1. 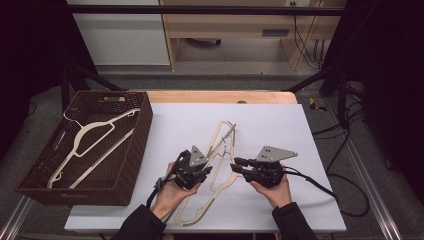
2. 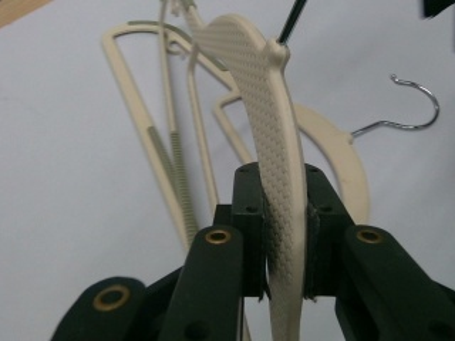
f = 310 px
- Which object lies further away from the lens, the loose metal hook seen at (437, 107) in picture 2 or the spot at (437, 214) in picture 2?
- I think the loose metal hook seen at (437, 107) in picture 2.
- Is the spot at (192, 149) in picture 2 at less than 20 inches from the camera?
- Yes.
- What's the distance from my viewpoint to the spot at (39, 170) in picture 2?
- Roughly 8.8 inches from the viewpoint.
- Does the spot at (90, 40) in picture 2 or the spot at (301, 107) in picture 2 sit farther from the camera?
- The spot at (90, 40) in picture 2 is the farther one.
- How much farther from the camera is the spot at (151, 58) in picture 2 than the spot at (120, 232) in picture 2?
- Something like 3.1 inches.
